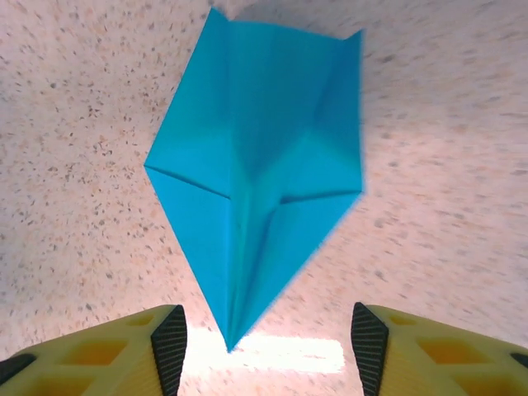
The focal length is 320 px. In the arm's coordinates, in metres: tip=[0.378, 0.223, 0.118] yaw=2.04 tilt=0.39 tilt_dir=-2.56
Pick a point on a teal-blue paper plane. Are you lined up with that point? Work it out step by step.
Teal-blue paper plane: at (256, 181)
Going straight down, the gripper lands at: (276, 250)
Offset right in the picture ~ -0.011 m
Offset up in the picture ~ 0.039 m
Picture right, in the arm's axes = (cos(yaw), sin(yaw)) = (cos(2.04), sin(2.04)) = (-0.452, 0.892)
Picture up, in the arm's axes = (-sin(yaw), cos(yaw)) = (-0.892, -0.452)
Move = offset right * picture right + offset up * picture up = -0.011 * (-0.452, 0.892) + 0.039 * (-0.892, -0.452) = (-0.030, -0.027) m
Target = tip + move = (0.378, 0.223) + (-0.030, -0.027) = (0.348, 0.196) m
Distance to move = sqrt((-0.030)**2 + (-0.027)**2) = 0.040 m
Lined up (within 0.02 m)? 0.040 >= 0.02, so no
